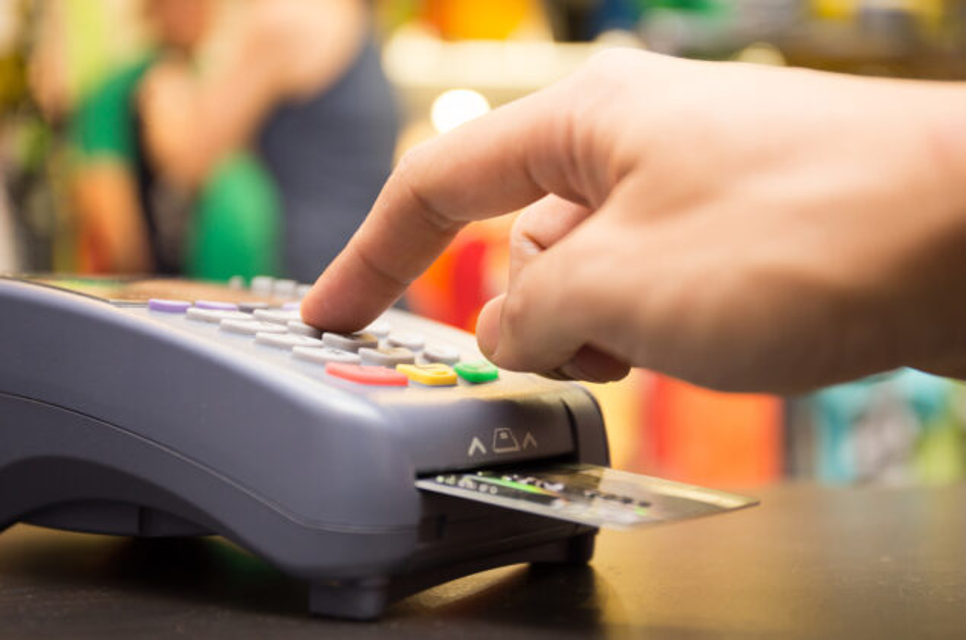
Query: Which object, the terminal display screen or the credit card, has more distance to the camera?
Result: The terminal display screen
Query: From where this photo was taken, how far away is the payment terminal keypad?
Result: Approximately 409 millimetres
